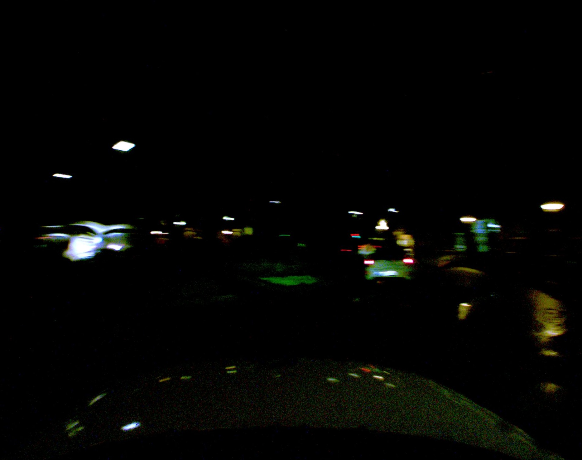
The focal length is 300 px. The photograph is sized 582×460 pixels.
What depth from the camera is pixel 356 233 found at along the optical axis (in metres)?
41.0

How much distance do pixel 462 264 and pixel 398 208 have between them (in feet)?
60.6

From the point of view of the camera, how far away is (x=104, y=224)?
819 inches

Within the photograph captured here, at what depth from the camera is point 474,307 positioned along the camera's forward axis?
751cm

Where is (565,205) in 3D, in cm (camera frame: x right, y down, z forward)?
(1601, -139, 1914)

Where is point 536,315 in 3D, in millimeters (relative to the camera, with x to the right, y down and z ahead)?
(5339, 1848, 6988)

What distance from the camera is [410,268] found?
10.8 meters

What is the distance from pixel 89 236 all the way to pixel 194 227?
132 ft

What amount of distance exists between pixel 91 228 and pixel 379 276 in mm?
19296

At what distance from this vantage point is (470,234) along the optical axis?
2997 cm

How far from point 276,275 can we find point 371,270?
369 cm

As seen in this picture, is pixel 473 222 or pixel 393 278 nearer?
pixel 393 278

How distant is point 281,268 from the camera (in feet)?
41.6

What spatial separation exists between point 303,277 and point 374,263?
270 cm

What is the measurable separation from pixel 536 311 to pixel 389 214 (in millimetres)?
34394

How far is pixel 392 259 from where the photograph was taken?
11024mm

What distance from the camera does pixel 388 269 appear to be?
11019mm

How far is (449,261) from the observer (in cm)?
2471

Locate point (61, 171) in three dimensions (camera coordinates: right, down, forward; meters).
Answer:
(-7.15, -1.81, 8.94)
